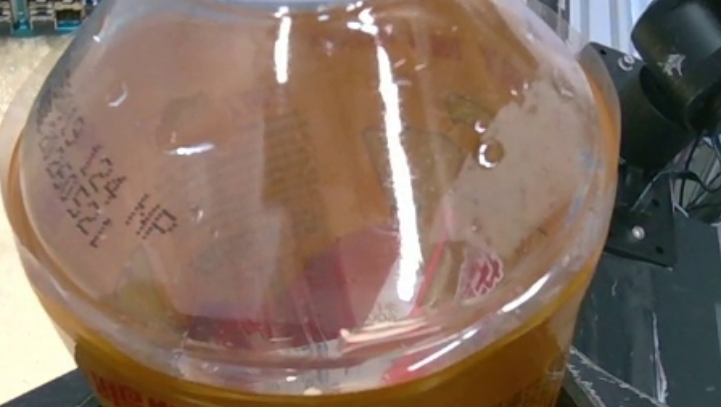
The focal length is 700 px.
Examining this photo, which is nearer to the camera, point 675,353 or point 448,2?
point 448,2

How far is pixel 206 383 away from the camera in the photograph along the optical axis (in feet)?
0.208

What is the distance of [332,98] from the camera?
6.6cm

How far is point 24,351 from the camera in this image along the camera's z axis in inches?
13.20

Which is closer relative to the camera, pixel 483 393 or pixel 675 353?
pixel 483 393

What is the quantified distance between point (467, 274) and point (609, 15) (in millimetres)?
617

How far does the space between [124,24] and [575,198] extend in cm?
5.1

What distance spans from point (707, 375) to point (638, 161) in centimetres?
15.4

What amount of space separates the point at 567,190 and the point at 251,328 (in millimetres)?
36

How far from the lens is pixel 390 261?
65 mm

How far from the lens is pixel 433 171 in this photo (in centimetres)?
6.8

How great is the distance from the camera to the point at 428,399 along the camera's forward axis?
0.219 ft

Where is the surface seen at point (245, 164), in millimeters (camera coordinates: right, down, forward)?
(-11, -4, 65)

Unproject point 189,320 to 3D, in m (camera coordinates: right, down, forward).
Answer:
(-0.016, 0.011, 0.064)

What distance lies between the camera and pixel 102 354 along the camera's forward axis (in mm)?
67

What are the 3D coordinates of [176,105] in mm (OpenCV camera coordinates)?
(-18, -9, 68)

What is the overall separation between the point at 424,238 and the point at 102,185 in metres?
0.031

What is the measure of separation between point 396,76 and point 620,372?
1.327 feet

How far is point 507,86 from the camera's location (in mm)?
74

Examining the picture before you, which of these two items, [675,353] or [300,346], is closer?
[300,346]

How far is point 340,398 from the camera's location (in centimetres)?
6.3
